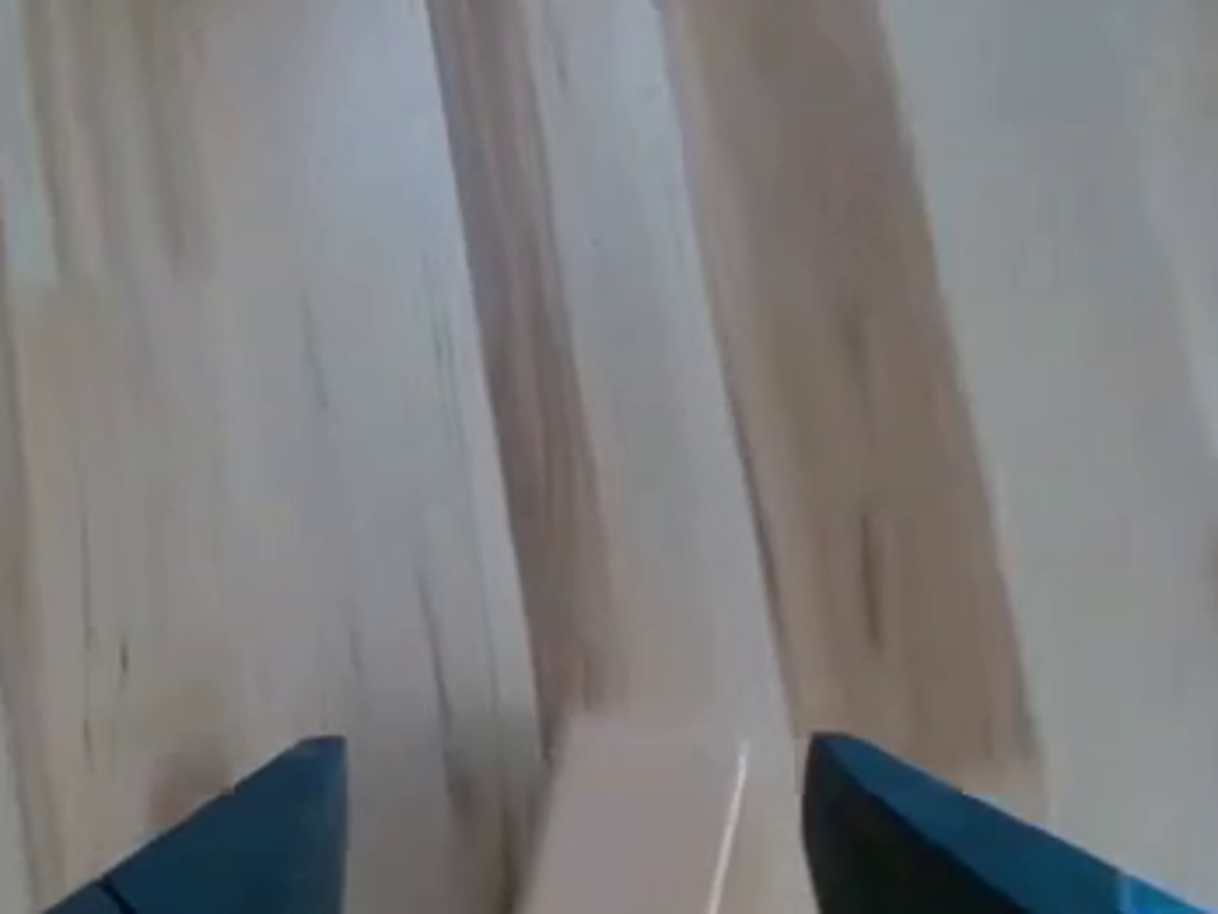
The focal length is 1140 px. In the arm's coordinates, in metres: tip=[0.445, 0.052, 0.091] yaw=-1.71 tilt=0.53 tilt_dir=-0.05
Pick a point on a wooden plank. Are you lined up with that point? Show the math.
Wooden plank: pixel (642, 817)
Where the gripper would land: (568, 783)
Error right in the picture: about 0.013 m
Error up in the picture: about -0.006 m
Picture right, in the arm's axes = (cos(yaw), sin(yaw)) = (cos(-1.71), sin(-1.71)) = (-0.139, -0.990)
Picture up, in the arm's axes = (-sin(yaw), cos(yaw)) = (0.990, -0.139)
Move = error right * picture right + error up * picture up = 0.013 * (-0.139, -0.990) + (-0.006) * (0.990, -0.139) = (-0.008, -0.012) m
Target = tip + move = (0.445, 0.052) + (-0.008, -0.012) = (0.437, 0.040) m
Length of the move = sqrt((-0.008)^2 + (-0.012)^2) = 0.014 m
Lined up (within 0.02 m)? 0.014 < 0.02, so yes
